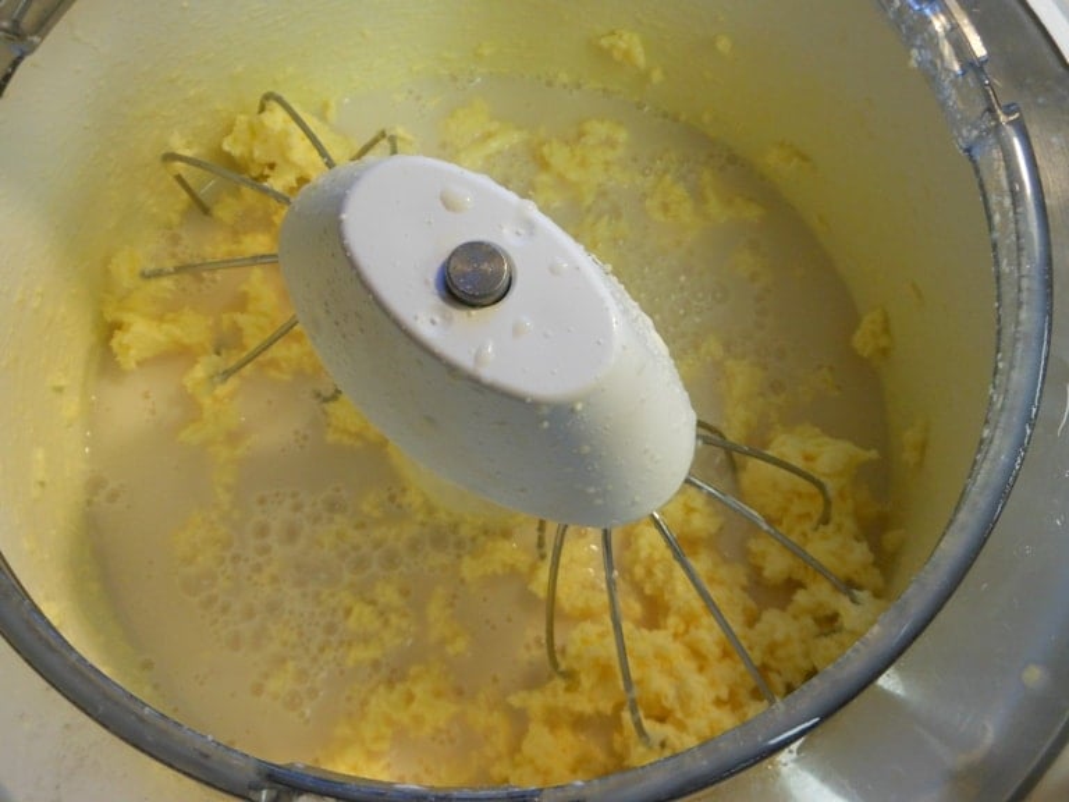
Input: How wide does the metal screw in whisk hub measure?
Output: 1.5cm
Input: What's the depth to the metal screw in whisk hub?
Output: 36.2cm
